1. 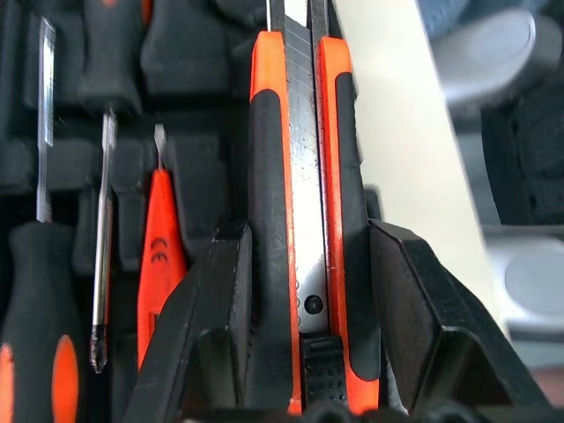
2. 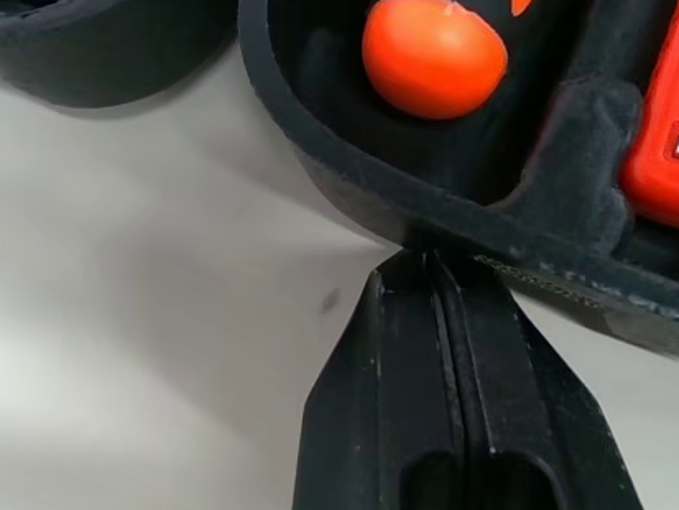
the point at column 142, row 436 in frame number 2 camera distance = 9.6 cm
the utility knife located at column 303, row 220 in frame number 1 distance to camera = 10.3 cm
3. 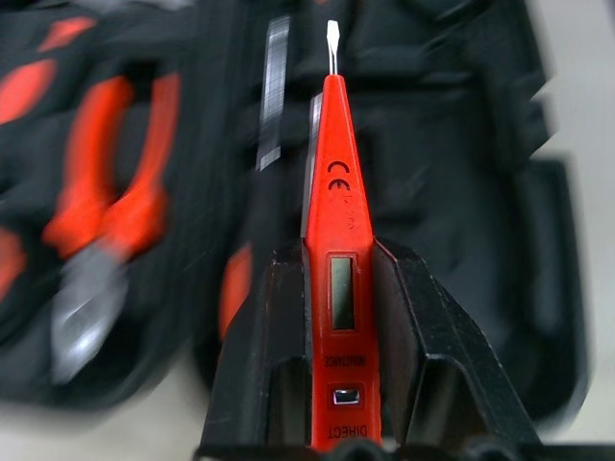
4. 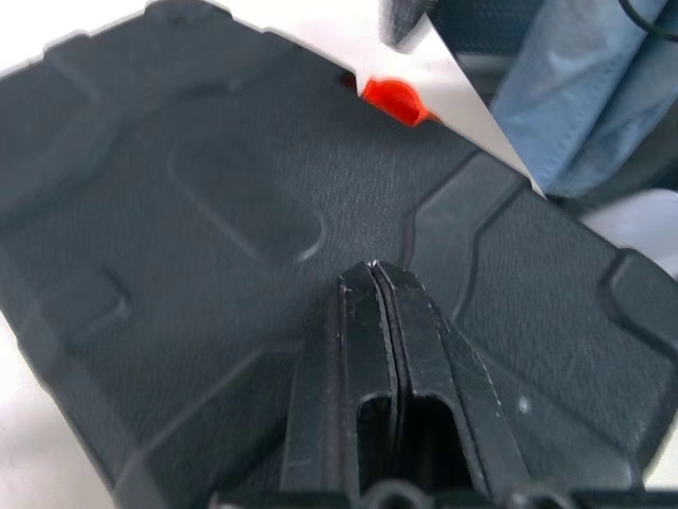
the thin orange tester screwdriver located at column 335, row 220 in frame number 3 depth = 8.9 cm
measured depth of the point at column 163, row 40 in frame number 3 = 18.8 cm
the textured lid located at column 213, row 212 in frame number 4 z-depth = 11.7 cm
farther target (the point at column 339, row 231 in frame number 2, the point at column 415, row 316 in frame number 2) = The point at column 339, row 231 in frame number 2
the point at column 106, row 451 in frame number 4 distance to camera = 8.5 cm
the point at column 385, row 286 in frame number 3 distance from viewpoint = 7.7 cm
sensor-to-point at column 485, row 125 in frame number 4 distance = 23.5 cm
